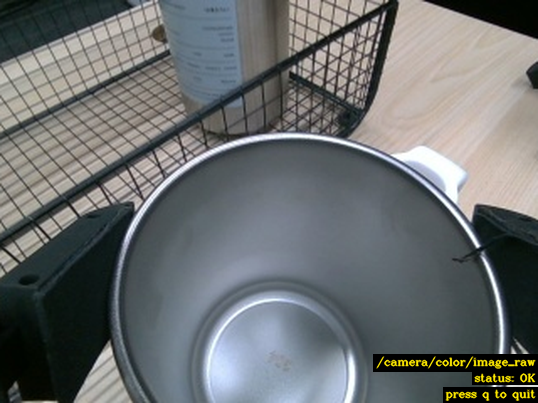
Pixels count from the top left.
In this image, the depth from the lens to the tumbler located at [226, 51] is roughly 23.0 cm.
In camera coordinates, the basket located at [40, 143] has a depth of 29.9 cm.
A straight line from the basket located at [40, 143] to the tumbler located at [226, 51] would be 18.1 cm long.
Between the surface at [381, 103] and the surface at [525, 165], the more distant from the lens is the surface at [381, 103].
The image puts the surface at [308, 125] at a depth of 30.4 cm.
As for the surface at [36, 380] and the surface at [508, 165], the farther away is the surface at [508, 165].
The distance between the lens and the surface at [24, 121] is 31.0 cm.
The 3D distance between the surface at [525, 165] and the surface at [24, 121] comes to 41.0 cm.
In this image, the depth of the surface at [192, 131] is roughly 30.2 cm.
